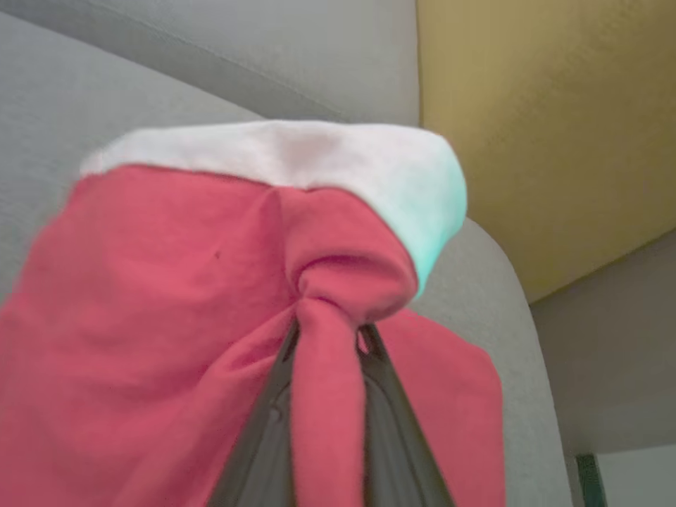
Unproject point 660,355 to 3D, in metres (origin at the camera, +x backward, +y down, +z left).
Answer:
(-0.429, 0.128, -0.410)

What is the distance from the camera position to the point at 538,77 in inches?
14.01

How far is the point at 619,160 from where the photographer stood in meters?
0.371

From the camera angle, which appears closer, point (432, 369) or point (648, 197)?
point (432, 369)

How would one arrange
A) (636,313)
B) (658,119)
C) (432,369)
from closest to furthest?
(432,369) → (658,119) → (636,313)

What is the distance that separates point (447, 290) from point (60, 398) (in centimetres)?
26.6

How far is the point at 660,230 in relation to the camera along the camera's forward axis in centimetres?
43.3

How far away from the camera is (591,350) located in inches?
19.87

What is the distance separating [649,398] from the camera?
439 millimetres

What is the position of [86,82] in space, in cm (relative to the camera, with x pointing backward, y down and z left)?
(-25.1, -12.4, 18.2)

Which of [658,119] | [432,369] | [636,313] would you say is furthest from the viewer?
[636,313]

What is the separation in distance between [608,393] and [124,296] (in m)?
0.602

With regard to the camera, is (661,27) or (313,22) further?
(313,22)

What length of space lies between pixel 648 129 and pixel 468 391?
0.327 m

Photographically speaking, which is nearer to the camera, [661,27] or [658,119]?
[661,27]

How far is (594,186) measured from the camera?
0.398 metres

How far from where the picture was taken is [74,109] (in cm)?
23.1

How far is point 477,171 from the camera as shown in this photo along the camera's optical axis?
1.390 feet

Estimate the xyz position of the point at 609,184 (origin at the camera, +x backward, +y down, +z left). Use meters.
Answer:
(-0.393, -0.076, -0.301)

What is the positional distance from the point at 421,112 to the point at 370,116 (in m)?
0.138

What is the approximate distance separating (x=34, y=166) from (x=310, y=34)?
0.410m

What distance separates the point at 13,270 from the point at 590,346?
64.5 centimetres

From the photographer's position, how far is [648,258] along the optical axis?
0.473 m
